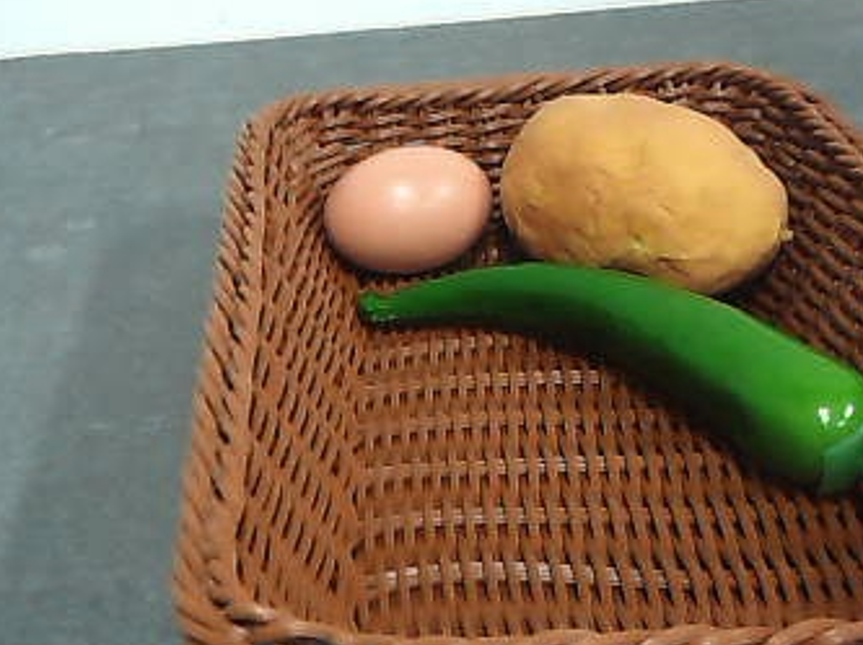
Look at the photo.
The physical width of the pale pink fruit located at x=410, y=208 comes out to 5.7 cm.
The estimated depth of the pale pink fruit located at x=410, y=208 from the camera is 39.8 cm.
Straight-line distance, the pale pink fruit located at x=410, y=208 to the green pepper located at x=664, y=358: 11.2 cm.
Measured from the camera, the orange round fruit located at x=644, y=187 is 35.7 cm away.
